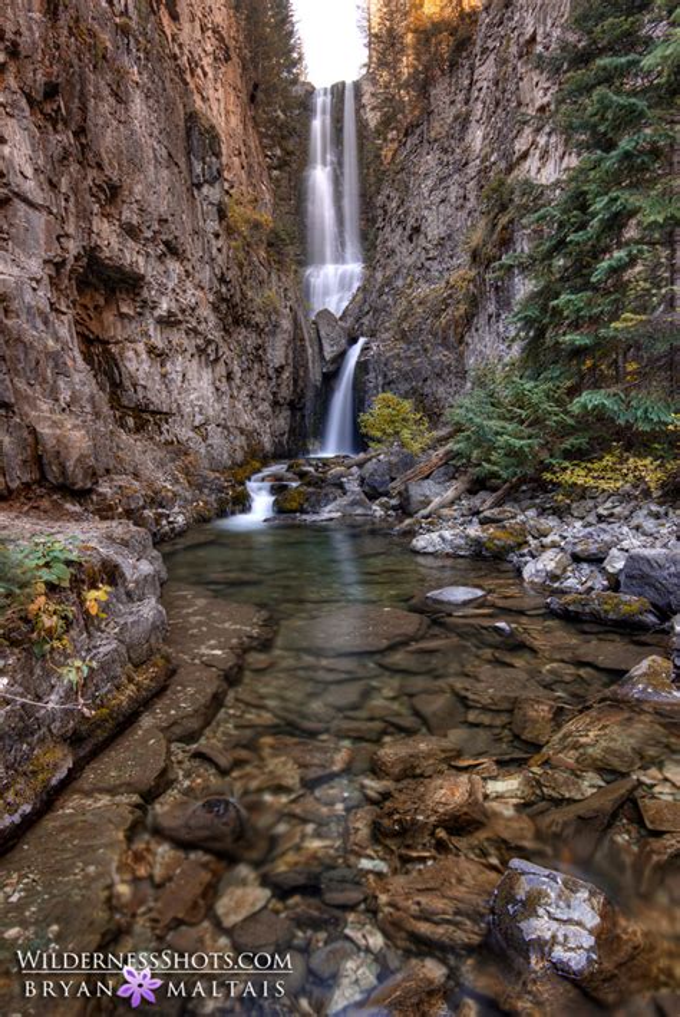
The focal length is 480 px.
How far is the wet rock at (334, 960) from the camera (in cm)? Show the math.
Edge pixels: (347, 940), (317, 979)
Actual size ≈ 20.3 cm
Size in pixels = √((347 − 317)² + (979 − 940)²) = 49 px
Distance from the camera = focal length × actual size ÷ size in pixels = 480 × 20.3 ÷ 49 = 198.9 cm
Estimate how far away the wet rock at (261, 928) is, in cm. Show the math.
Edge pixels: (231, 932), (292, 932)
Actual size ≈ 26.7 cm
Size in pixels = 292 − 231 = 61 px
Distance from the camera = focal length × actual size ÷ size in pixels = 480 × 26.7 ÷ 61 = 210.1 cm
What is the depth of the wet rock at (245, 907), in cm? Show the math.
Edge pixels: (218, 920), (268, 889)
Actual size ≈ 27.3 cm
Size in pixels = √((268 − 218)² + (920 − 889)²) = 59 px
Distance from the camera = focal length × actual size ÷ size in pixels = 480 × 27.3 ÷ 59 = 222.1 cm
